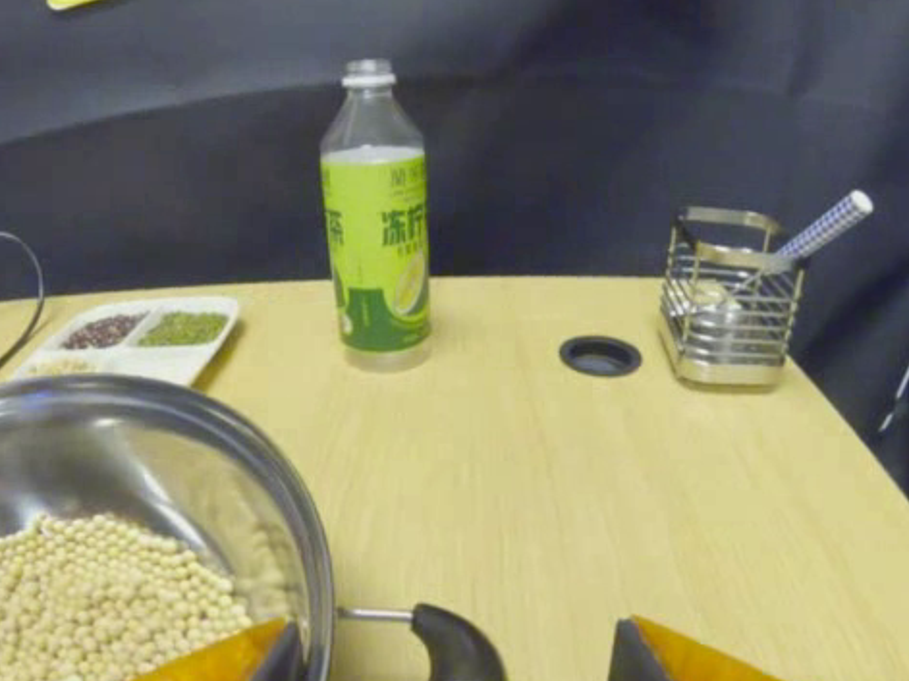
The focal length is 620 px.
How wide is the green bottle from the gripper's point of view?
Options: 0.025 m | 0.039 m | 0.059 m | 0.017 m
0.059 m
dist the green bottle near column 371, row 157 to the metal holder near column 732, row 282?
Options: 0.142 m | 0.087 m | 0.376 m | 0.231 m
0.231 m
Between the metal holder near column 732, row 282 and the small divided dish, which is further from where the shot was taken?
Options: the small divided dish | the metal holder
the small divided dish
